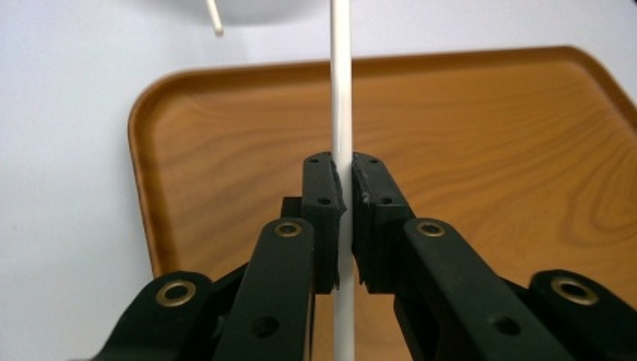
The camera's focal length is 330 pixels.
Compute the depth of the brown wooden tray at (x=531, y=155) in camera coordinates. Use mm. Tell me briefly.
227mm, roughly.
